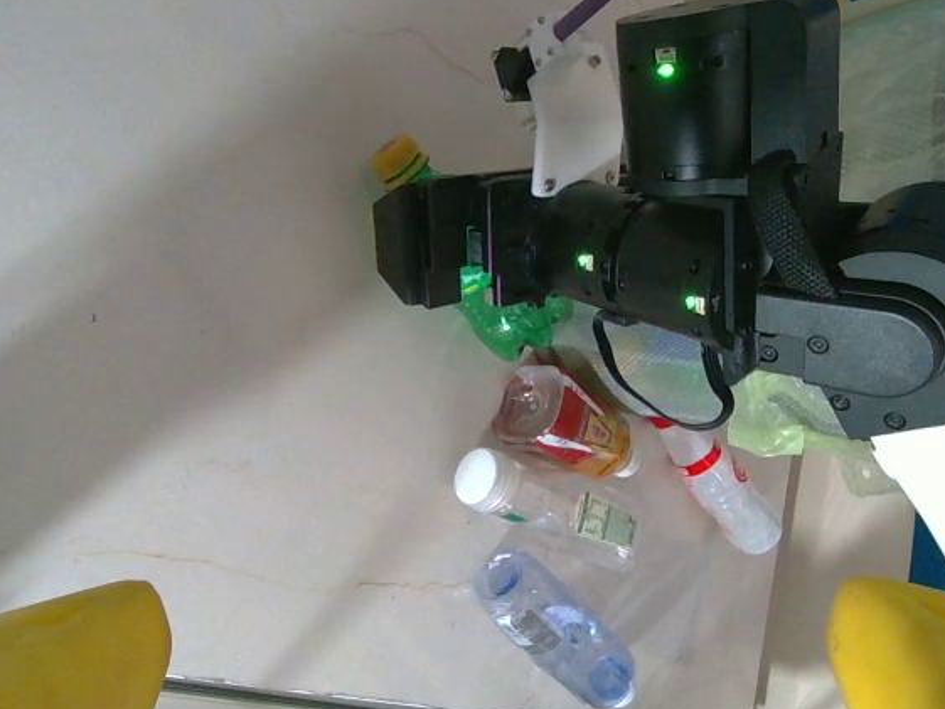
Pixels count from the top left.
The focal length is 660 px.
- quick check: the white-capped bottle near 575,509 to the left of gripper?
(A) No
(B) Yes
- A
- Does the translucent whitish plastic bottle near 529,603 fall inside a 20 cm radius around the gripper's fingertips?
(A) Yes
(B) No
- B
- Moving left or right — which one takes the gripper toward the green bottle near 511,329?
(A) left
(B) right
- B
- So if the arm pushes the gripper 60 cm forward, do the fingertips end up past the white-capped bottle near 575,509 or not?
(A) No
(B) Yes
- B
- Would a 23 cm advance along the gripper axis move the fingertips beyond the level of the green bottle near 511,329?
(A) No
(B) Yes
- A
